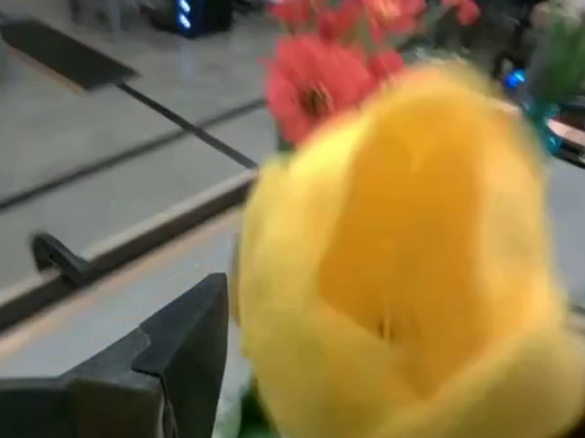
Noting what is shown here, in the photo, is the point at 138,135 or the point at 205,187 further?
the point at 138,135

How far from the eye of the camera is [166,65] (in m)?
2.941

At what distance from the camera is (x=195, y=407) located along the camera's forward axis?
7.4cm

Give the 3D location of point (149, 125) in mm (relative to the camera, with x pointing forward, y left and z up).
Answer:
(2302, 802, 527)

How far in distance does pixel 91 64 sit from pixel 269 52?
1.345 m

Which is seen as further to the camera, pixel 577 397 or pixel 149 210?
pixel 149 210

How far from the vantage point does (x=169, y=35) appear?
3377mm

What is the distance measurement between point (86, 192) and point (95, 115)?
0.709 meters

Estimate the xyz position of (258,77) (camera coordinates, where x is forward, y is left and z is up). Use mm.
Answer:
(2984, 245, 1010)

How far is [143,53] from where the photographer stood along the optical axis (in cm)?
304.6

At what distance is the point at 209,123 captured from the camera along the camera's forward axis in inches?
94.52

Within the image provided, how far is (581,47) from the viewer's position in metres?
0.502

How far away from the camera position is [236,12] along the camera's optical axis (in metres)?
3.984

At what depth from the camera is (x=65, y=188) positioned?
5.914 ft

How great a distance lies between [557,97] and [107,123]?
220.8 centimetres

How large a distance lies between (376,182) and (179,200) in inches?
73.11

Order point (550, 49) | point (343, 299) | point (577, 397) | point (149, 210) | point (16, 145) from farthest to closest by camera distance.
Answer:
point (16, 145)
point (149, 210)
point (550, 49)
point (343, 299)
point (577, 397)

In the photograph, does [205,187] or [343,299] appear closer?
[343,299]

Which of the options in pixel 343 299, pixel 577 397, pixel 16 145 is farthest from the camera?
pixel 16 145

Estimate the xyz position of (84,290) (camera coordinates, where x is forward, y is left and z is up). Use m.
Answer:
(0.391, 0.201, -0.070)

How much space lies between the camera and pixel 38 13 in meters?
3.405

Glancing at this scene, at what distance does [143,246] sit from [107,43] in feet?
10.688

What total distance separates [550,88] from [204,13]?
3297mm
